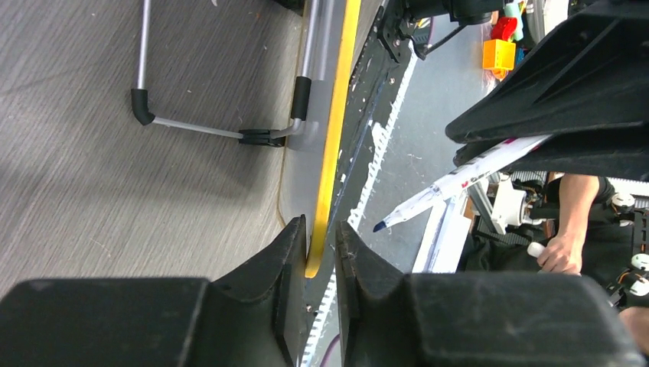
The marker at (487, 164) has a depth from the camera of 14.7 cm.
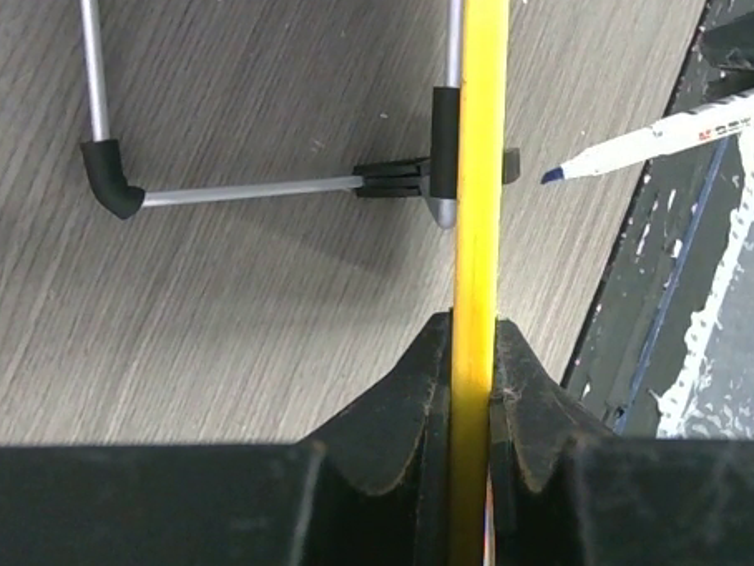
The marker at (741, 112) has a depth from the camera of 19.5 cm.
